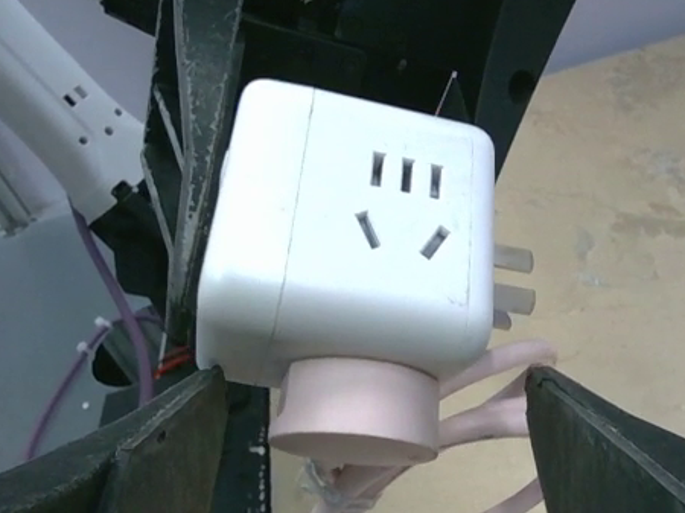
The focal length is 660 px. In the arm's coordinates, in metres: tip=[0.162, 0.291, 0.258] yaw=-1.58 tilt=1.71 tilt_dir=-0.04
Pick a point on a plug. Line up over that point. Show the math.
Plug: at (347, 262)
Spot straight below the gripper: (376, 361)
Error right in the image ≈ 0.003 m
Error up in the image ≈ -0.004 m
Image right, in the arm's axes = (cos(yaw), sin(yaw)) = (cos(-1.58), sin(-1.58)) = (-0.009, -1.000)
Image up, in the arm's axes = (-sin(yaw), cos(yaw)) = (1.000, -0.009)
Move = error right × image right + error up × image up = 0.003 × (-0.009, -1.000) + (-0.004) × (1.000, -0.009) = (-0.004, -0.003) m
Target = tip + move = (0.162, 0.291) + (-0.004, -0.003) = (0.158, 0.288) m
Distance to move = √((-0.004)² + (-0.003)²) = 0.005 m
Lined up before moving (within 0.02 m)? 0.005 < 0.02, so yes
